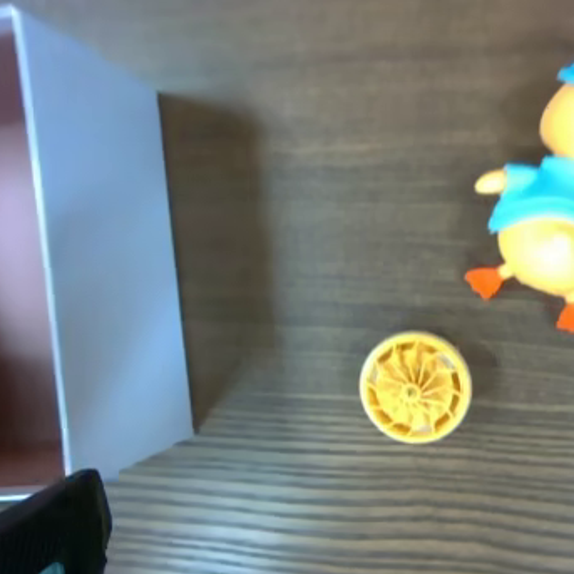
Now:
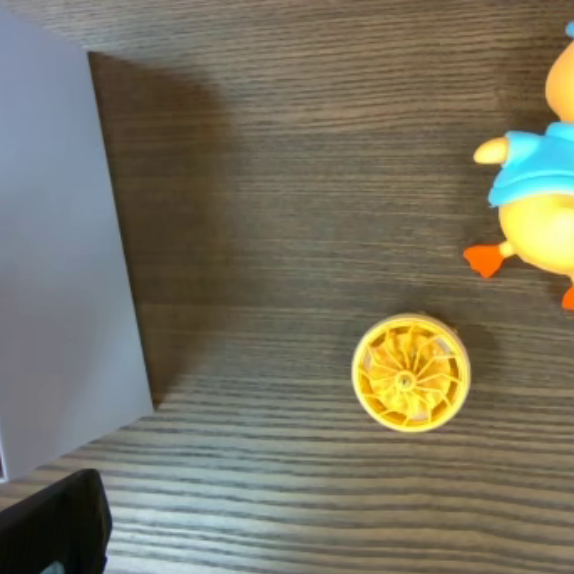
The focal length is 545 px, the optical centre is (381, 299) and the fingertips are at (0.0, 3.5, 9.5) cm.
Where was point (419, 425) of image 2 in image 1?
[422, 437]
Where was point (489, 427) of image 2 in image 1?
[489, 441]
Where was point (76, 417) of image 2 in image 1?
[124, 420]
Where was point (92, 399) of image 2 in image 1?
[138, 404]
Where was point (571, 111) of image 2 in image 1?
[563, 146]
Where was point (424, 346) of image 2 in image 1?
[428, 361]
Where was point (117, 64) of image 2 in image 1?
[180, 103]
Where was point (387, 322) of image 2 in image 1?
[393, 338]
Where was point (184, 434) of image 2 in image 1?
[212, 448]
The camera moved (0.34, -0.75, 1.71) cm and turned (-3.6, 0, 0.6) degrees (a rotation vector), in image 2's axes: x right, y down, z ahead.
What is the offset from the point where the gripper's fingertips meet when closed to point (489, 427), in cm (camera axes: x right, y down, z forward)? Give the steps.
In image 1: (489, 441)
Lens distortion: small
With the camera's turn undone = (489, 441) rotated by (3.6, 0, -0.6) degrees = (489, 404)
Disparity in y = 404 - 427 = -23 px
Pixels from centre = 404 - 299 = 105 px
Depth = (focal length * move down - pixels from centre * move ahead) / disparity = (545 * (-0.75) - 105 * 1.71) / (-23) = (-408.75 - 179.55) / (-23) = -588.3 / (-23) = 25.6 cm
Right of the camera = (x - centre x) * depth / focal length = (489 - 381) * 25.6 / 545 = 5.1 cm
Down from the camera = (y - centre y) * depth / focal length = (427 - 299) * 25.6 / 545 = 6.0 cm
From the fingertips = (right, down, depth) - fingertips = (5.1, 6.0, 25.6) - (0.0, 3.5, 9.5) = (5.1, 2.5, 16.1) cm
Is that point where the fingertips would close? no
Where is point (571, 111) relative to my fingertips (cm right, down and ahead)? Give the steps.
In image 1: (563, 146)
Lens distortion: small
With the camera's turn undone = (563, 146) rotated by (3.6, 0, -0.6) degrees = (565, 106)
Disparity in x = 565 - 571 = -6 px, too small to triangulate
Depth ≈ 20.6 cm
Right of the camera = (x - centre x) * depth / focal length = (571 - 381) * 20.6 / 545 = 7.2 cm
Down from the camera = (y - centre y) * depth / focal length = (111 - 299) * 20.6 / 545 = -7.1 cm
From the fingertips = (right, down, depth) - fingertips = (7.2, -7.1, 20.6) - (0.0, 3.5, 9.5) = (7.2, -10.6, 11.1) cm
Is that point where the fingertips would close? no
